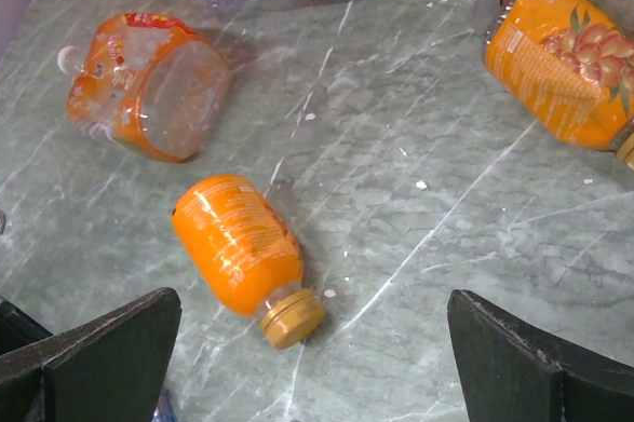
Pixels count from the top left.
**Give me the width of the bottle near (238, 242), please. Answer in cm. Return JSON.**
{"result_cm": 6.2}

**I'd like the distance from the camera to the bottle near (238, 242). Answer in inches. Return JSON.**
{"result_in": 11.4}

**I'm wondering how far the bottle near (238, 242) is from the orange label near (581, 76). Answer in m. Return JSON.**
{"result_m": 0.207}

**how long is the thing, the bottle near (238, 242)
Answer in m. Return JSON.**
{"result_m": 0.121}

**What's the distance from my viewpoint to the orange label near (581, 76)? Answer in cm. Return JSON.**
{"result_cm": 22.9}

